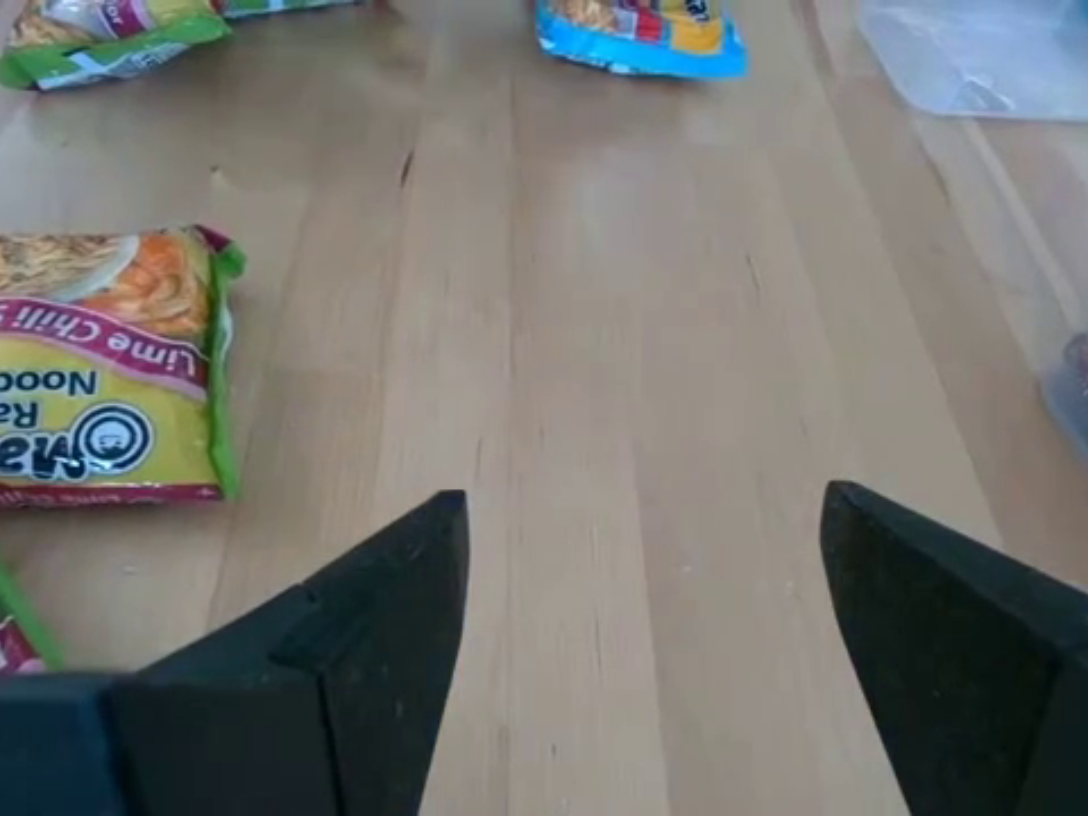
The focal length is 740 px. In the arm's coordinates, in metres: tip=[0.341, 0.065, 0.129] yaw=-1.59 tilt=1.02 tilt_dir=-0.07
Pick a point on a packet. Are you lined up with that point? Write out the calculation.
Packet: at (39, 341)
Where the gripper would land, going straight down: (566, 754)
Error right in the picture: about -0.171 m
Error up in the picture: about 0.105 m
Picture right, in the arm's axes = (cos(yaw), sin(yaw)) = (cos(-1.59), sin(-1.59)) = (-0.019, -1.000)
Picture up, in the arm's axes = (-sin(yaw), cos(yaw)) = (1.000, -0.019)
Move = error right * picture right + error up * picture up = -0.171 * (-0.019, -1.000) + 0.105 * (1.000, -0.019) = (0.108, 0.169) m
New position = tip + move = (0.341, 0.065) + (0.108, 0.169) = (0.449, 0.234) m
Distance to move = sqrt(0.108^2 + 0.169^2) = 0.201 m
Lined up (within 0.02 m)? 0.201 >= 0.02, so no
